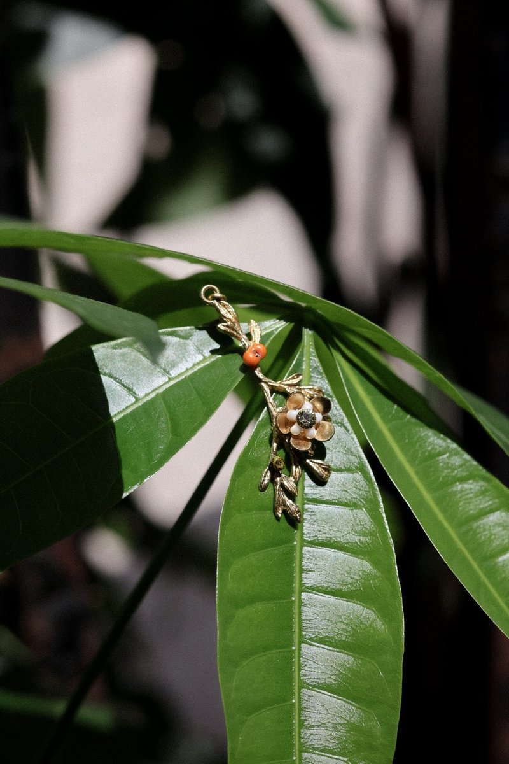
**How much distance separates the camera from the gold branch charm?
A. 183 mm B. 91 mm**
A. 183 mm

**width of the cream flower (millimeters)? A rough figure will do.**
13 mm

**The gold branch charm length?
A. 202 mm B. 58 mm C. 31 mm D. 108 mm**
B. 58 mm

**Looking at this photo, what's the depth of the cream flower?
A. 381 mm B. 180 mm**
B. 180 mm

